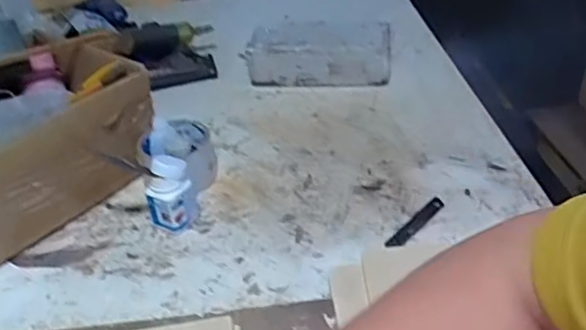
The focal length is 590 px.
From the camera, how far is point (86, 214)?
67.5 centimetres

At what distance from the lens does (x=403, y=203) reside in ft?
2.100

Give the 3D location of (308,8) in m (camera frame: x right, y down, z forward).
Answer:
(0.030, -0.294, 1.101)

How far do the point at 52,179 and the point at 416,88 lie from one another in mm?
504

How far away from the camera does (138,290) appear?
0.567 m

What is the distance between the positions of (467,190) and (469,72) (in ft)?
6.510

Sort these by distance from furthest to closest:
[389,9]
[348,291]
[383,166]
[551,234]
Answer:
1. [389,9]
2. [383,166]
3. [348,291]
4. [551,234]

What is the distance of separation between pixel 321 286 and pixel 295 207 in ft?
0.414

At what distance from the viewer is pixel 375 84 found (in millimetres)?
860

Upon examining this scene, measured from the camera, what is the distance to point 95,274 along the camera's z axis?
1.944 feet

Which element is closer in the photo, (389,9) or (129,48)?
(129,48)

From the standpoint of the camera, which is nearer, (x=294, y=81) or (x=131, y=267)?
(x=131, y=267)

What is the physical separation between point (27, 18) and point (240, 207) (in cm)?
45.6

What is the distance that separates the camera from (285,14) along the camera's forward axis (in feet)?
3.691

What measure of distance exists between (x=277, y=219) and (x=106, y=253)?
0.604 ft

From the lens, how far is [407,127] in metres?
0.769

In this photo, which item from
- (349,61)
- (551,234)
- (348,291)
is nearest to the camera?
(551,234)

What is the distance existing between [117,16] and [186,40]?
222mm

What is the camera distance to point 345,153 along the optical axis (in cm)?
73.9

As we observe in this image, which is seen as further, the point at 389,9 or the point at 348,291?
the point at 389,9

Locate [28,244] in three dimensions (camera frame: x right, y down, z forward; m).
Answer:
(-0.286, 0.086, 0.632)

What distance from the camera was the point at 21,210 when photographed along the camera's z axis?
24.27 inches

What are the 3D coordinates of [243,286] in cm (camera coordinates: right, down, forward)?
(-4.8, 11.7, 56.3)
